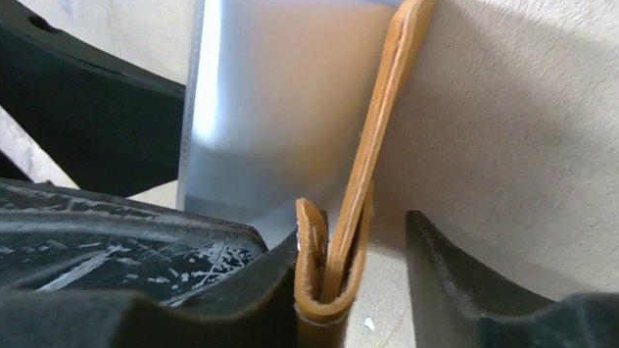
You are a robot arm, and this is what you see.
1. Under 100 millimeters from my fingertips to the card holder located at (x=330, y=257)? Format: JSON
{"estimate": true}
